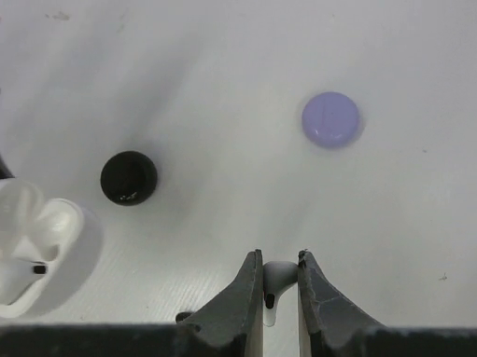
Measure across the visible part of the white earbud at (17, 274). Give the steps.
Physical size ≈ 1.4 cm
Endpoints: (17, 259), (17, 298)
Size in pixels = 298 - 259 = 39 px
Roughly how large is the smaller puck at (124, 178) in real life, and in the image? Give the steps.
Physical size ≈ 4.7 cm
Endpoints: (100, 178), (157, 178)
Size in pixels = 157 - 100 = 57 px
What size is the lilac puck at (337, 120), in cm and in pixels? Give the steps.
Physical size ≈ 4.9 cm
Endpoints: (301, 120), (359, 120)
Size in pixels = 359 - 301 = 58 px
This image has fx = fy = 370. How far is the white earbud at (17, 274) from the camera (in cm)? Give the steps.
Distance from the camera = focal length * physical size / size in pixels = 370 * 1.4 / 39 = 13.3 cm
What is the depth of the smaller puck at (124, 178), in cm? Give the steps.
Distance from the camera = focal length * physical size / size in pixels = 370 * 4.7 / 57 = 30.5 cm
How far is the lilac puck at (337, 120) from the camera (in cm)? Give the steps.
Distance from the camera = focal length * physical size / size in pixels = 370 * 4.9 / 58 = 31.3 cm
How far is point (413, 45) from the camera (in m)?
0.33
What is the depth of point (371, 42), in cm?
33.8
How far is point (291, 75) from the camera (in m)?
0.34
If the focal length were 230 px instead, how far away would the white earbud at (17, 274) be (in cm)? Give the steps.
Distance from the camera = focal length * physical size / size in pixels = 230 * 1.4 / 39 = 8.3 cm
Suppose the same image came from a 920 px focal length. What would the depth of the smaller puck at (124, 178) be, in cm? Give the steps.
Distance from the camera = focal length * physical size / size in pixels = 920 * 4.7 / 57 = 75.9 cm
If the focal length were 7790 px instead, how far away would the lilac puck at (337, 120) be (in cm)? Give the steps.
Distance from the camera = focal length * physical size / size in pixels = 7790 * 4.9 / 58 = 658.1 cm
